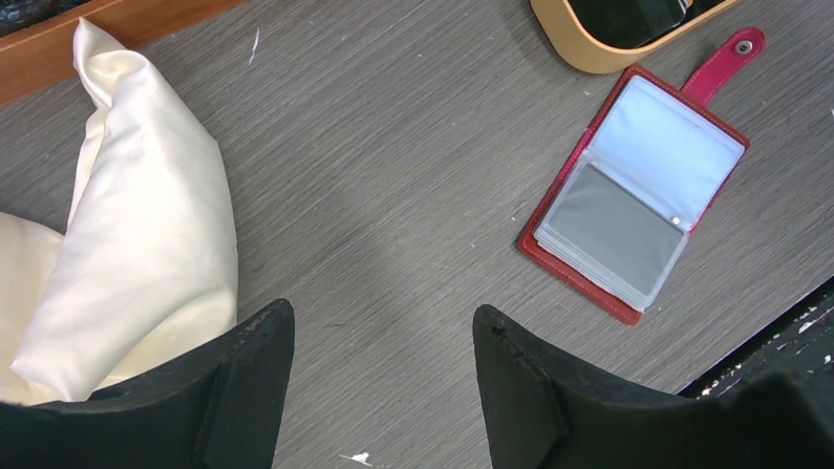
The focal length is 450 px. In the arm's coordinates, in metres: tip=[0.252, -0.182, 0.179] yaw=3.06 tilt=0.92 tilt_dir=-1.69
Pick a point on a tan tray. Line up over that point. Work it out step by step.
Tan tray: at (17, 65)
Spot straight below the gripper: (373, 291)
Error right in the image ≈ -0.214 m
Error up in the image ≈ 0.135 m
Image right, in the arm's axes = (cos(yaw), sin(yaw)) = (cos(3.06), sin(3.06)) = (-0.997, 0.082)
Image up, in the arm's axes = (-sin(yaw), cos(yaw)) = (-0.082, -0.997)
Move = error right × image right + error up × image up = -0.214 × (-0.997, 0.082) + 0.135 × (-0.082, -0.997) = (0.202, -0.152) m
Target = tip + move = (0.252, -0.182) + (0.202, -0.152) = (0.454, -0.334) m
Length of the move = √(0.202² + (-0.152)²) = 0.253 m
Already lined up (within 0.02 m)? 0.253 ≥ 0.02, so no
